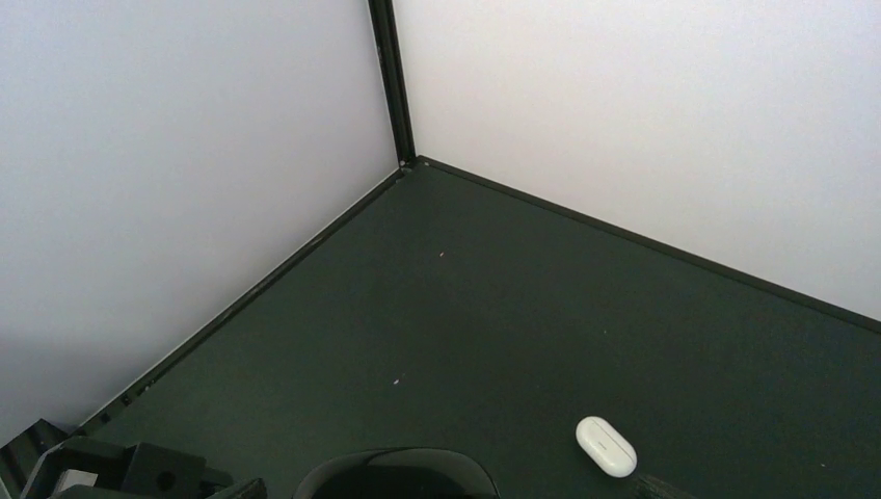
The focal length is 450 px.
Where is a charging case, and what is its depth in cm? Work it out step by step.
Position in the image: (606, 445)
Endpoints: (593, 460), (619, 433)
Span in the image = √((619 − 593)² + (460 − 433)²) = 37 px
Physical span ≈ 4.0 cm
Depth = focal length × physical span / span in the image = 450 × 4.0 / 37 = 48.6 cm
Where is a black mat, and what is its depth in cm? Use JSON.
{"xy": [499, 312], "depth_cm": 62.6}
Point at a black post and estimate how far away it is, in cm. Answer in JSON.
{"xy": [393, 83], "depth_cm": 82.8}
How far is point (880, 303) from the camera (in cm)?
55.6
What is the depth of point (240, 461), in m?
0.519
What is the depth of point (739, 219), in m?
0.601
